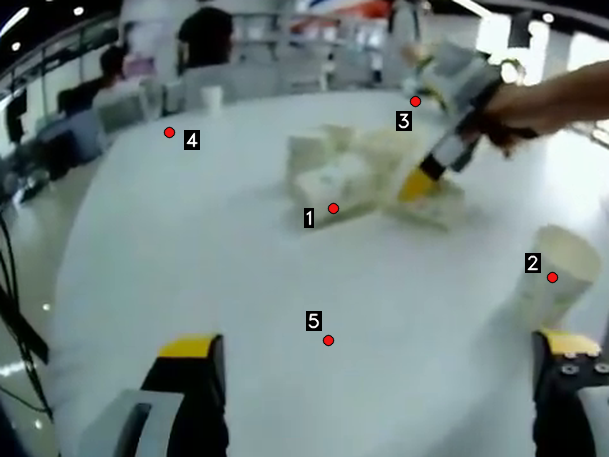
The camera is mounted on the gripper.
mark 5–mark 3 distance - 116.4cm.
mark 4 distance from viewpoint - 70.6cm.
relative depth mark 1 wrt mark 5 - 10.6cm.
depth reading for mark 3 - 104.4cm.
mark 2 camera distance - 13.0cm.
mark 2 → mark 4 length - 88.0cm.
